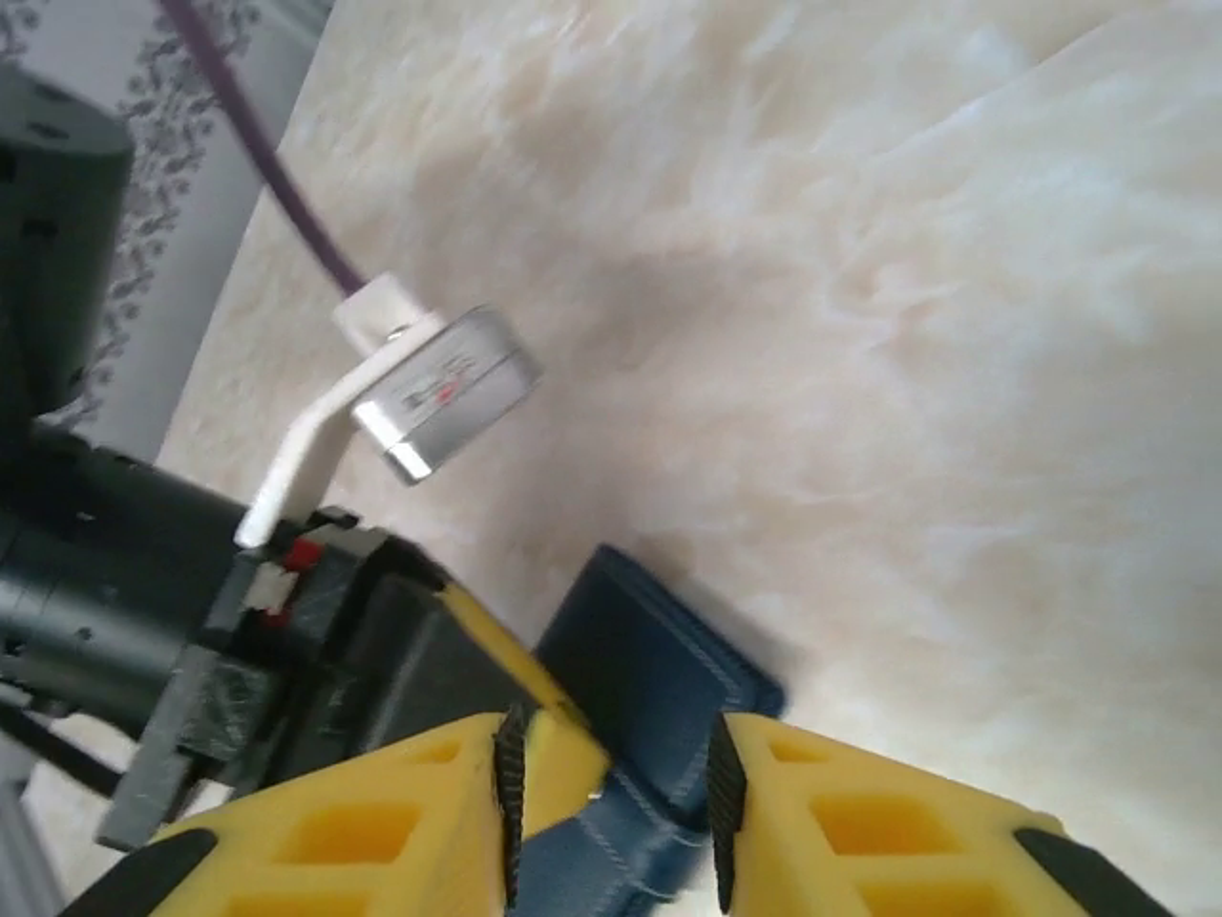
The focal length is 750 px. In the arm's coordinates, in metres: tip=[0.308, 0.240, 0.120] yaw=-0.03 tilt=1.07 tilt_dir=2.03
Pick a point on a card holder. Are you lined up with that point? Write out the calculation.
Card holder: at (659, 688)
Going straight down, the gripper lands at: (929, 779)
Gap right in the image ≈ -0.064 m
Gap up in the image ≈ 0.025 m
Image right, in the arm's axes = (cos(yaw), sin(yaw)) = (cos(-0.03), sin(-0.03)) = (1.000, -0.030)
Image up, in the arm's axes = (-sin(yaw), cos(yaw)) = (0.030, 1.000)
Move = gap right * image right + gap up * image up = -0.064 * (1.000, -0.030) + 0.025 * (0.030, 1.000) = (-0.063, 0.027) m
Goal = tip + move = (0.308, 0.240) + (-0.063, 0.027) = (0.245, 0.267) m
Distance to move = sqrt((-0.063)^2 + 0.027^2) = 0.069 m
Lined up (within 0.02 m)? 0.069 >= 0.02, so no
